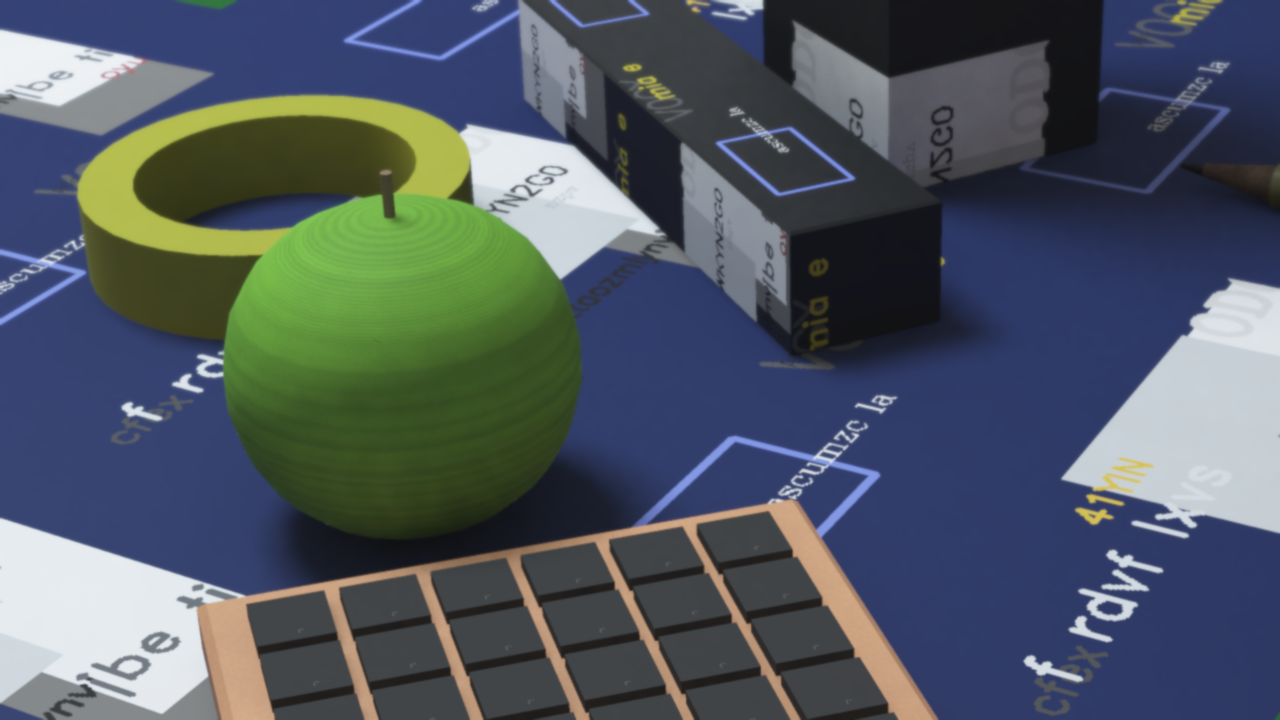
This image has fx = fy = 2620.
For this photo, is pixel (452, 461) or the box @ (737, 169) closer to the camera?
pixel (452, 461)
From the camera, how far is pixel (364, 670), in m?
0.510
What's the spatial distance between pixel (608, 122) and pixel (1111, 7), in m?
0.207
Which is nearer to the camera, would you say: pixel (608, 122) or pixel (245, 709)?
pixel (245, 709)
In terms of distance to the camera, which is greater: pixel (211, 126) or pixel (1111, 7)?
pixel (1111, 7)
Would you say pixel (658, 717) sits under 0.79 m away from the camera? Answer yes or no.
Yes
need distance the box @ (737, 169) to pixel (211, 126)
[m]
0.159
